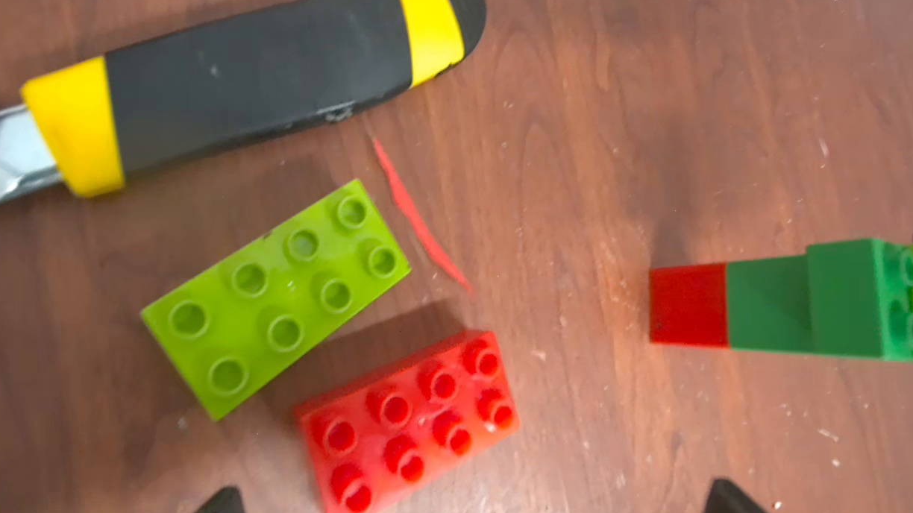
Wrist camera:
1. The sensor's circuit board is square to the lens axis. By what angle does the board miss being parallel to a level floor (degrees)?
~26°
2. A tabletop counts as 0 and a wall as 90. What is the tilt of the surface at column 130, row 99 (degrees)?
~4°
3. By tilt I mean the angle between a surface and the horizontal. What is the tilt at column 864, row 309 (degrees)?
~90°
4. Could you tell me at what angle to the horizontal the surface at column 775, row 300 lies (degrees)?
~87°
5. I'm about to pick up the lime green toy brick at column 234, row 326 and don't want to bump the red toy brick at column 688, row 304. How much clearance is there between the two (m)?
~0.122 metres
